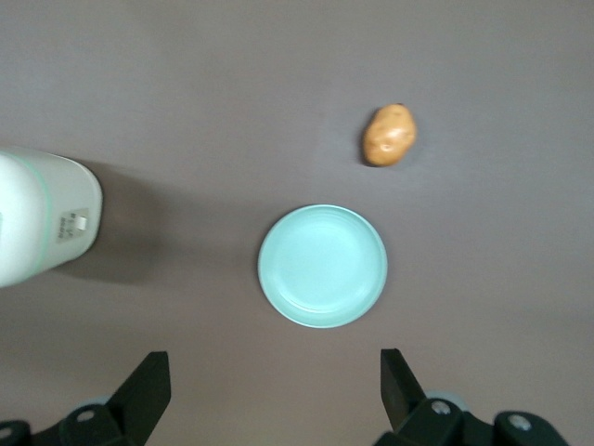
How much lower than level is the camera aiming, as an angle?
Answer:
roughly 82 deg
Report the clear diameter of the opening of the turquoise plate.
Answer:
roughly 0.187 m
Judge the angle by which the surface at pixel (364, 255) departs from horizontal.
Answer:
roughly 11 deg
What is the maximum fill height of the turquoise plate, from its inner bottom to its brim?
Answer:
roughly 0.013 m
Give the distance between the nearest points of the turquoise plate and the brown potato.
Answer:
roughly 0.077 m
